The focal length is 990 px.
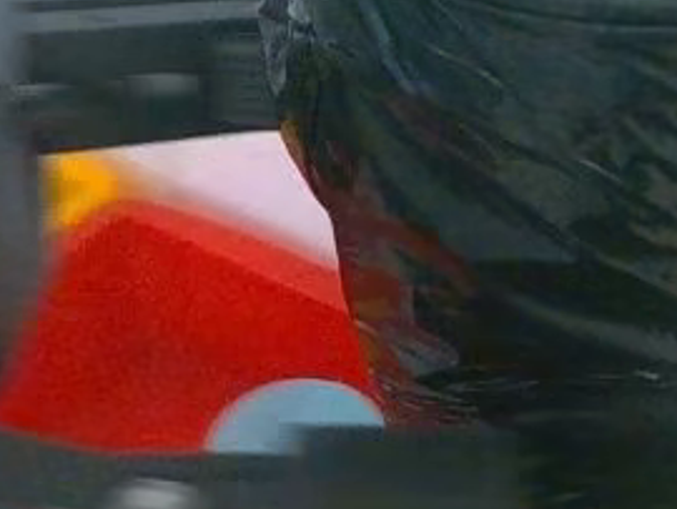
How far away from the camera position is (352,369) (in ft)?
1.16

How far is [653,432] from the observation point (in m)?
0.09

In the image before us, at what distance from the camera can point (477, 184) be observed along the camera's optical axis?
0.08 meters

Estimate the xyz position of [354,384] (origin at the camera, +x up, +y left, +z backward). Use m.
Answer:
(-0.047, -0.007, -0.356)

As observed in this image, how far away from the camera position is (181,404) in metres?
0.39

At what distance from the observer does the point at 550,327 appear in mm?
85

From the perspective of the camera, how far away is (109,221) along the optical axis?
0.38 m

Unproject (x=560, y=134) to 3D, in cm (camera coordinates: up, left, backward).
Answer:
(0.9, -1.7, -7.4)

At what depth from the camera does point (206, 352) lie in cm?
39.5

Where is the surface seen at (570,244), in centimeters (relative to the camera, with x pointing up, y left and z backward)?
(0.1, -1.9, -8.0)

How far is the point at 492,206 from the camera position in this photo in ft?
0.27

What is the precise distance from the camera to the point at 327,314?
345 millimetres
